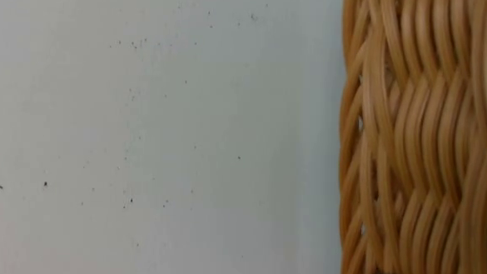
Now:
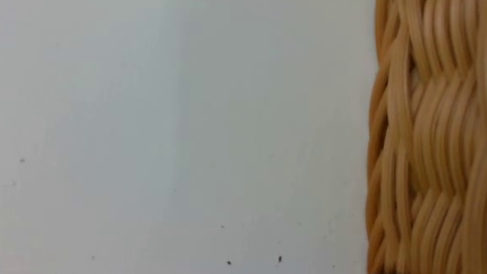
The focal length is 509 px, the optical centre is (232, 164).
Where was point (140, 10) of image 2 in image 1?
out of view
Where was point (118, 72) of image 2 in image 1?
out of view
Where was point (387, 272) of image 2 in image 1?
on the gripper
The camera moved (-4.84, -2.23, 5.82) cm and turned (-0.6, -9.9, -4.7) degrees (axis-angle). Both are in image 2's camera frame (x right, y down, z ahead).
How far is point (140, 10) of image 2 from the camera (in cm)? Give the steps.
Match in image 1: out of view, so can't triangulate
Depth by eye ≈ 11.3 cm
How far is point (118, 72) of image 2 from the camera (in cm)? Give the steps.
Match in image 1: out of view, so can't triangulate
Depth by eye ≈ 11.2 cm
